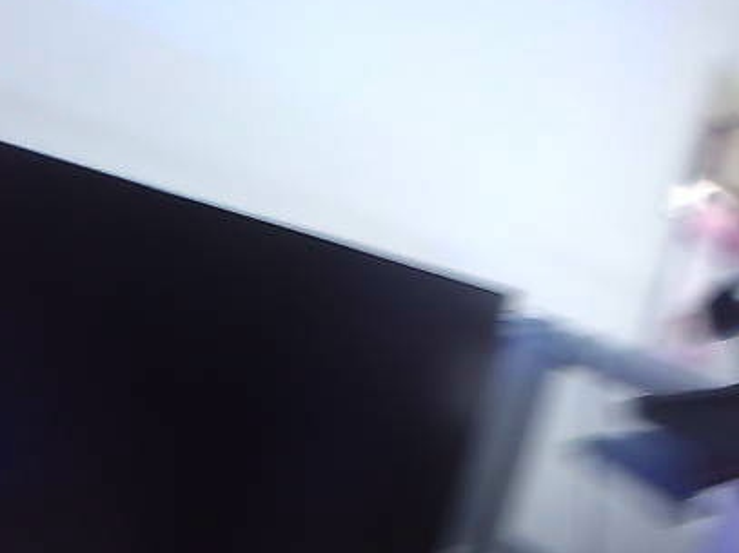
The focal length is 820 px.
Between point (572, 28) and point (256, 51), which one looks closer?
point (256, 51)

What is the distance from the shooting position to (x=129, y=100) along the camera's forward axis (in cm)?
59.2

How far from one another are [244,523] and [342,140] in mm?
326

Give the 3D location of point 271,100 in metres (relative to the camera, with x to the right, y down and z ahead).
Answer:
(-0.078, -0.140, 0.657)

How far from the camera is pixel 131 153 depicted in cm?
60.6

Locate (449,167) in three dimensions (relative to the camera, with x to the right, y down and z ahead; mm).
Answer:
(77, -106, 793)

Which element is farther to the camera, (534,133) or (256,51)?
(534,133)

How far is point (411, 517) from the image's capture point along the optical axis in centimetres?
79.8

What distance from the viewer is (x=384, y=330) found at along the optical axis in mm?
698

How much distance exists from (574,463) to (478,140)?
1.366ft

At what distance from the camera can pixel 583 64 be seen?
86.5 cm

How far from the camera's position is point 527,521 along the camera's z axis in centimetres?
100.8

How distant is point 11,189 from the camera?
475mm

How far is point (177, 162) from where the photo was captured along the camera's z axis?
62.7 centimetres

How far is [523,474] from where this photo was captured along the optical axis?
1012 millimetres

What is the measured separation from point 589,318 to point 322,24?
0.53 metres

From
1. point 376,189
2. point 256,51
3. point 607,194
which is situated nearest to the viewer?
point 256,51

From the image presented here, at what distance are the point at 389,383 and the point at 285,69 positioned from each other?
0.28 metres

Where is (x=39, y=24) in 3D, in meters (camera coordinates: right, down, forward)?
(-0.213, -0.163, 0.543)

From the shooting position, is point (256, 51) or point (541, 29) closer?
point (256, 51)

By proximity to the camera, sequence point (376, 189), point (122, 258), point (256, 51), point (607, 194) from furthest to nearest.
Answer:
1. point (607, 194)
2. point (376, 189)
3. point (256, 51)
4. point (122, 258)

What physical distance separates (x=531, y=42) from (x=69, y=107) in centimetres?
45.1

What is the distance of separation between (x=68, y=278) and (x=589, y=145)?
1.978ft
